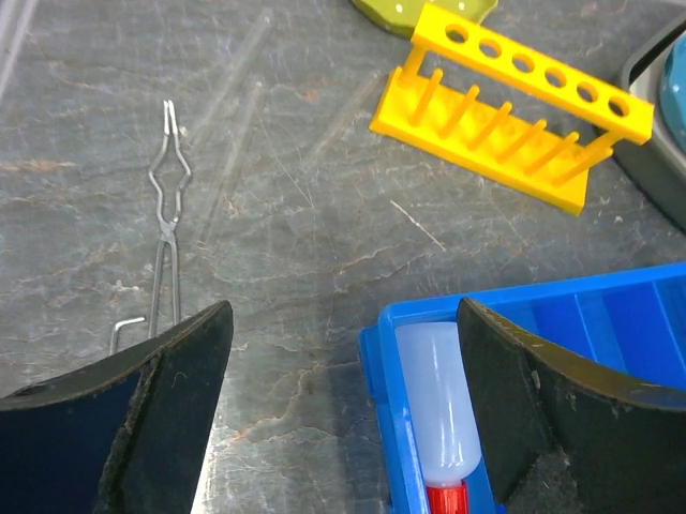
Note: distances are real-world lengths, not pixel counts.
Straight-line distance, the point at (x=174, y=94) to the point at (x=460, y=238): 30.0cm.
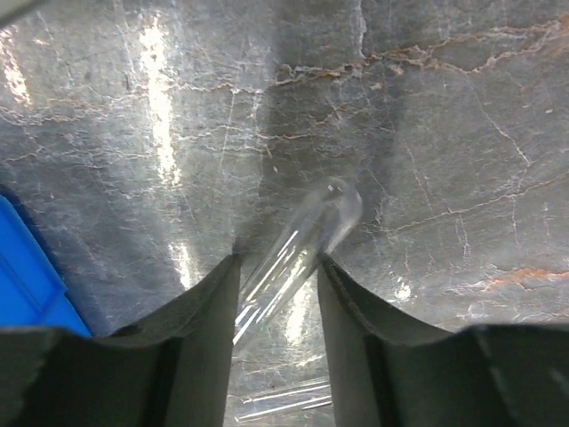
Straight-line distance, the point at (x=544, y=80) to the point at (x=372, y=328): 9.6cm.
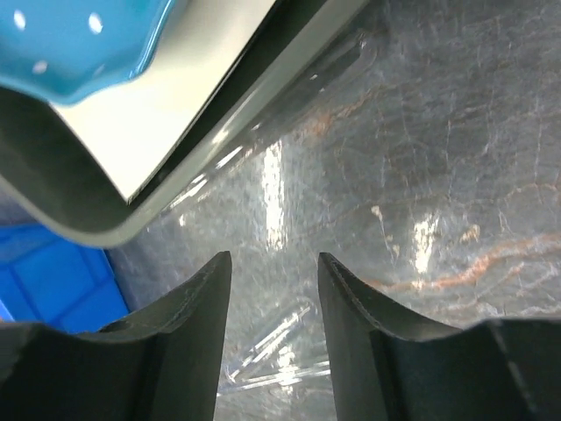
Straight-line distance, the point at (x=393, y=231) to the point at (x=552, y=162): 7.7cm.
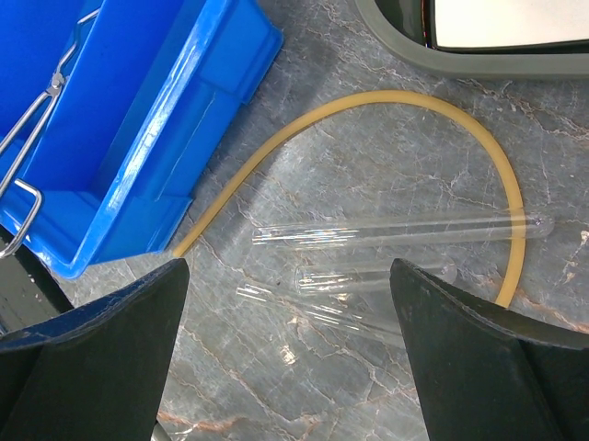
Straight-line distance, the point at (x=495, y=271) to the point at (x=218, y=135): 20.3cm.
